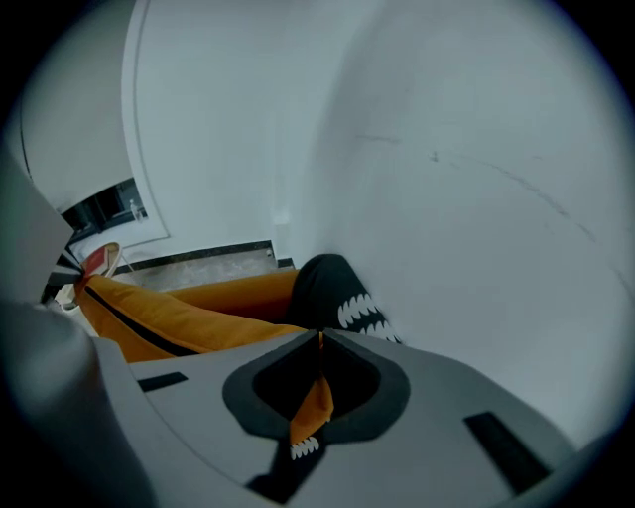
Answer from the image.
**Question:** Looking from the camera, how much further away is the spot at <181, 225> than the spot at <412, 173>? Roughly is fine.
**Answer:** Just about 70 cm.

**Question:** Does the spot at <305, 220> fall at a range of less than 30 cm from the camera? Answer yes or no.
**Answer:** no

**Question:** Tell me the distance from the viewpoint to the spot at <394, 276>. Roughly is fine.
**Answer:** It's roughly 22 cm from the lens.

